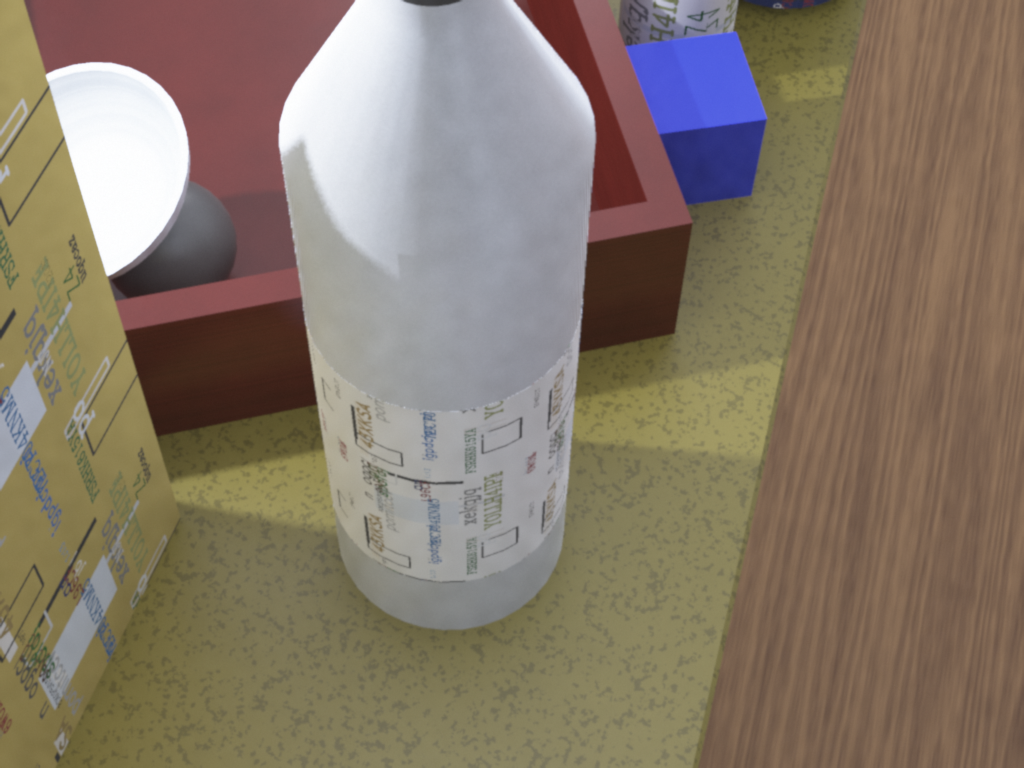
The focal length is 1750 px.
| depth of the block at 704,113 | 733 millimeters |
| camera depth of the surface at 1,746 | 574 millimeters |
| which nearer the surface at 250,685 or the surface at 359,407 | The surface at 359,407 |
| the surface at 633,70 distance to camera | 713 millimeters |
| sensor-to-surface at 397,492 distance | 576 millimeters |
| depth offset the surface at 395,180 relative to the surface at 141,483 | -175 millimeters |
